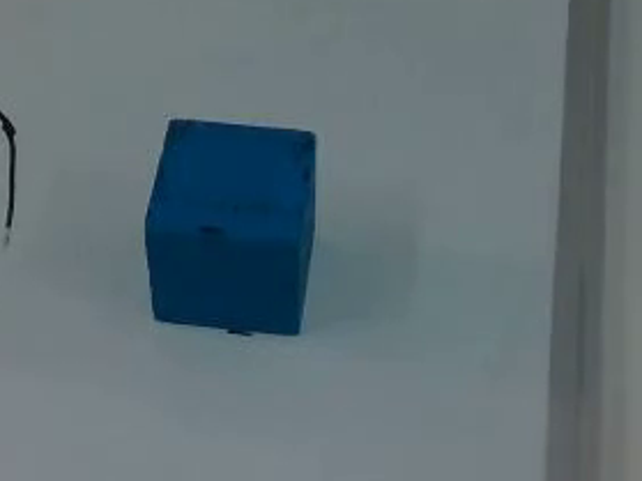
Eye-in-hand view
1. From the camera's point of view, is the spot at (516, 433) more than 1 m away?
No
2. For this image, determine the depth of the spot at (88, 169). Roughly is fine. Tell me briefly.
Depth: 0.52 m.
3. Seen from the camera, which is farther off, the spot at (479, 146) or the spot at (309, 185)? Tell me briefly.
The spot at (479, 146) is deeper.
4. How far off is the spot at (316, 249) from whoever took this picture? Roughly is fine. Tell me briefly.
0.49 m, roughly.
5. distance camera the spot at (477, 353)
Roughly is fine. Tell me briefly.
Estimated at 0.46 m.
